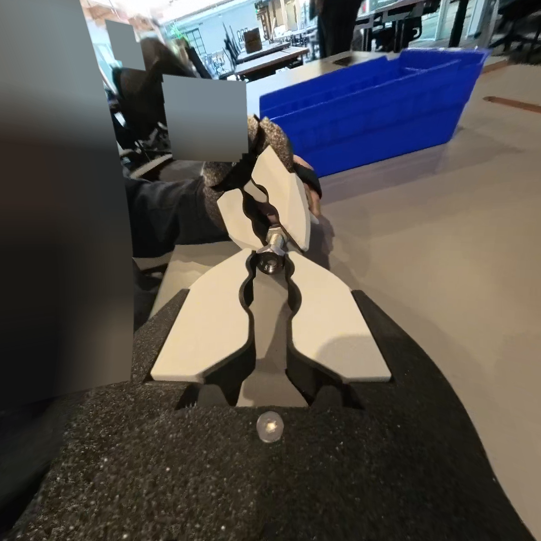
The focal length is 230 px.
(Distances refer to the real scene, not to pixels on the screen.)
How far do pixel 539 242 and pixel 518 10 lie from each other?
168.03 inches

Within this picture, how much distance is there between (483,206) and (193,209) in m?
0.330

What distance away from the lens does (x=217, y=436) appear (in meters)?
0.047

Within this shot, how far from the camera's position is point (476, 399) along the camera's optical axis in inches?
5.39

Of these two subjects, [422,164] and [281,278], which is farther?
[422,164]

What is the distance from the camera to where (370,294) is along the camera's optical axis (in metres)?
0.203

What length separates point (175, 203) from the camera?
0.295 meters

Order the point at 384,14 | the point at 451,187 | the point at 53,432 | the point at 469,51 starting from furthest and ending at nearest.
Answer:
the point at 384,14, the point at 469,51, the point at 451,187, the point at 53,432

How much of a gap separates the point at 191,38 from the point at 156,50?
674.0 cm

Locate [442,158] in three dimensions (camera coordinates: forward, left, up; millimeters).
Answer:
(329, -249, 163)

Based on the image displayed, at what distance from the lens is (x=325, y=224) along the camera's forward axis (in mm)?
287

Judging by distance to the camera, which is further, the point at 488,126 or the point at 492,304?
the point at 488,126

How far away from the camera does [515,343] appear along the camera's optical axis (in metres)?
0.152

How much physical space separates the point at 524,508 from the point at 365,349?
0.428ft

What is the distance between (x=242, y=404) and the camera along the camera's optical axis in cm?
16.5

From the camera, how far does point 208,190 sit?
0.218m

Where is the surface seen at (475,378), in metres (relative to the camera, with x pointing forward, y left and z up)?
(0.144, -0.130, -0.069)

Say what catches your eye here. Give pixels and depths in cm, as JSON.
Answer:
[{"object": "silver hex nut", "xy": [269, 260], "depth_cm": 13.4}]
